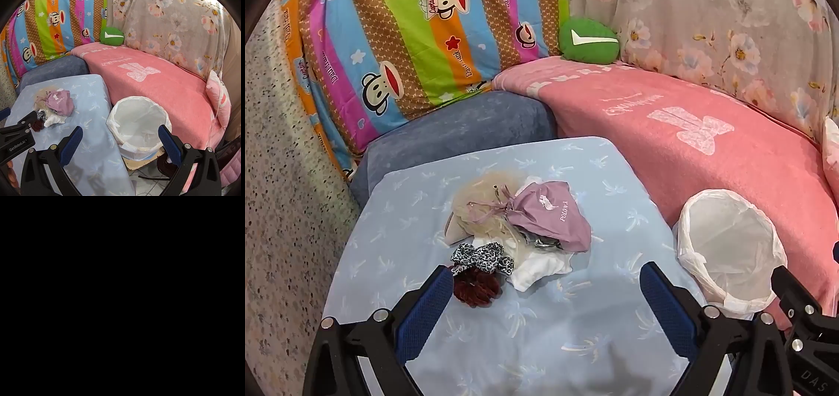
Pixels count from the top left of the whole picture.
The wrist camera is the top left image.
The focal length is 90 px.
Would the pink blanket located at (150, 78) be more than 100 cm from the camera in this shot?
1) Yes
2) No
2
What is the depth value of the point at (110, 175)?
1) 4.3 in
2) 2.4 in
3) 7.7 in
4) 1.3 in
3
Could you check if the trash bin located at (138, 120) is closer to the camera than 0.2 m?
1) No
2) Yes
1
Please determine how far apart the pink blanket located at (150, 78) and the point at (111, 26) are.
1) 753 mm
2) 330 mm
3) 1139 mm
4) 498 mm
3
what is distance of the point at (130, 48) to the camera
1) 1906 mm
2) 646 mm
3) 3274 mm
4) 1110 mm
4
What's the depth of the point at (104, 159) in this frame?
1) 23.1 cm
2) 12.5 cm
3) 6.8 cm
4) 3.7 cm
1
